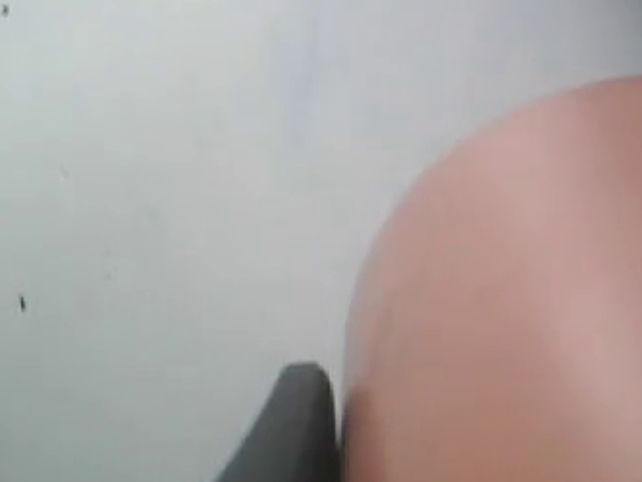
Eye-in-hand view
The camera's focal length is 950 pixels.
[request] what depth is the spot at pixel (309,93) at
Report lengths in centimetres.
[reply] 28.1 cm
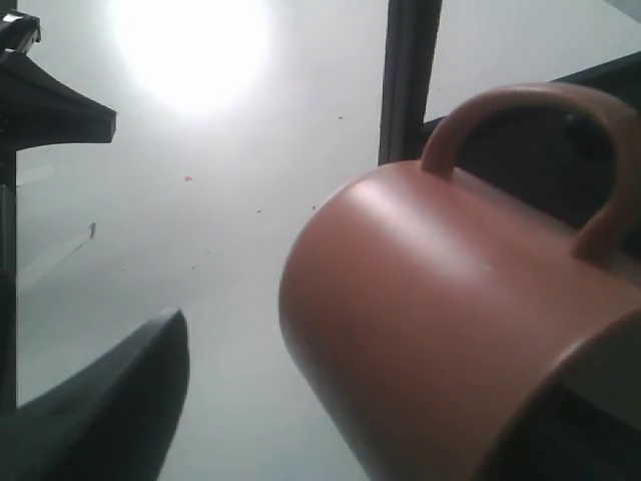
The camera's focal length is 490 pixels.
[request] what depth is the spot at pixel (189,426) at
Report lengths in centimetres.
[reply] 31.1 cm
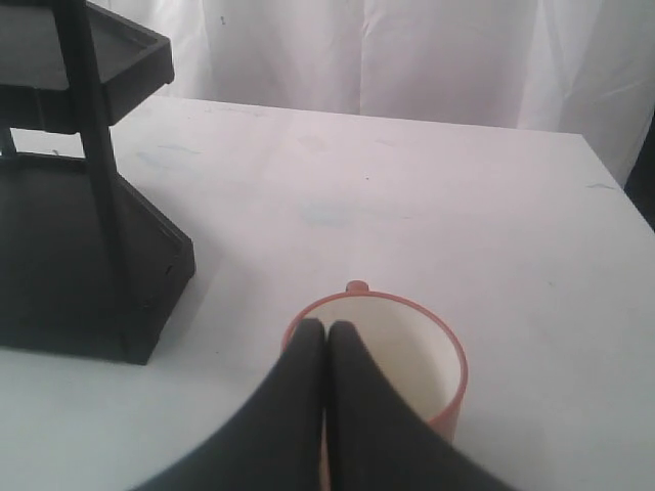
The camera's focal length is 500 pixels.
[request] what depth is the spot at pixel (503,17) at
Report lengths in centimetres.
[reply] 63.8 cm
